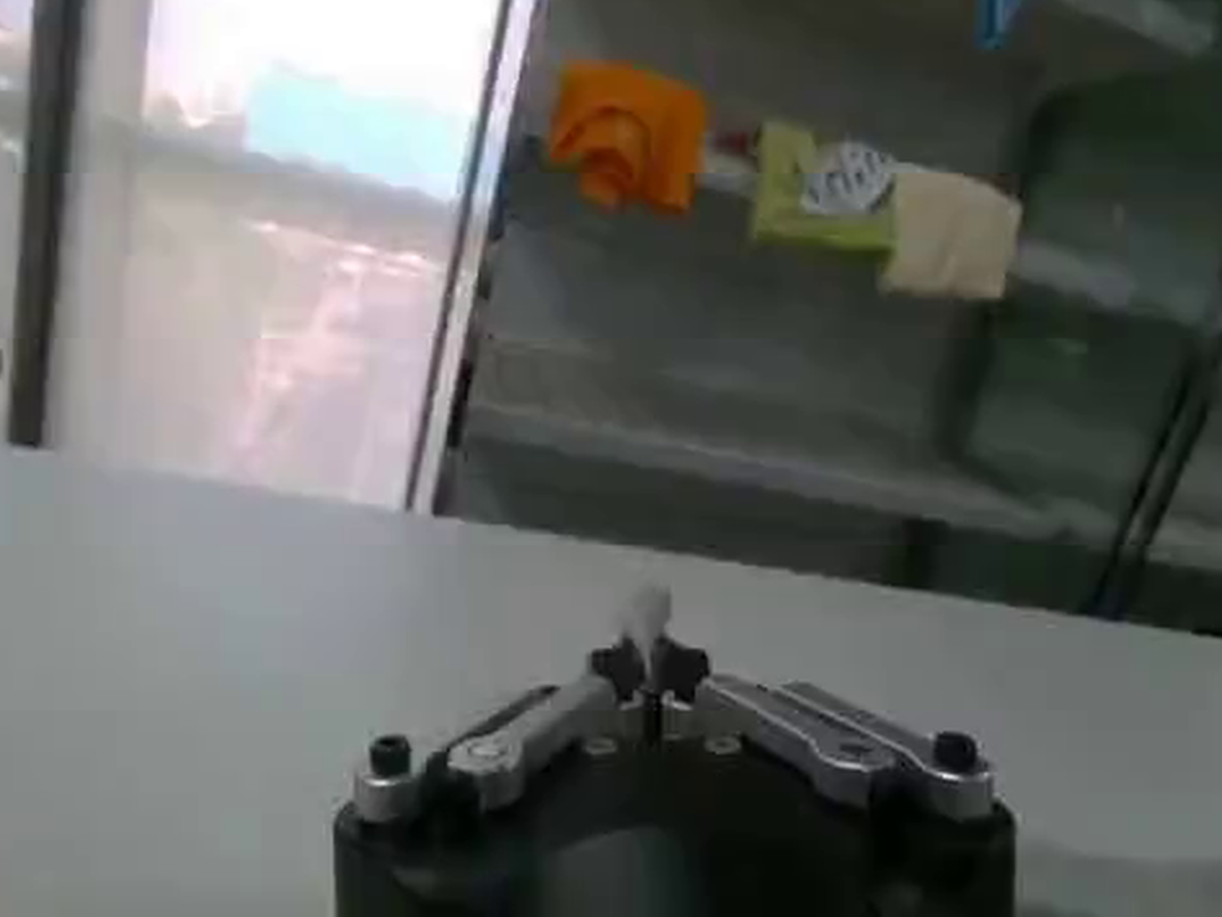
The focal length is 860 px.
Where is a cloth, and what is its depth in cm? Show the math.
Position in the image: (629, 122)
Endpoints: (555, 125), (700, 149)
Apparent span = √((700 - 555)² + (149 - 125)²) = 147 px
Real span ≈ 17.6 cm
Depth = focal length · real span / apparent span = 860 · 17.6 / 147 = 103.0 cm
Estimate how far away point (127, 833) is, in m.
0.245
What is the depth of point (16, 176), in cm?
143.3
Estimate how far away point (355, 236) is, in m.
1.519
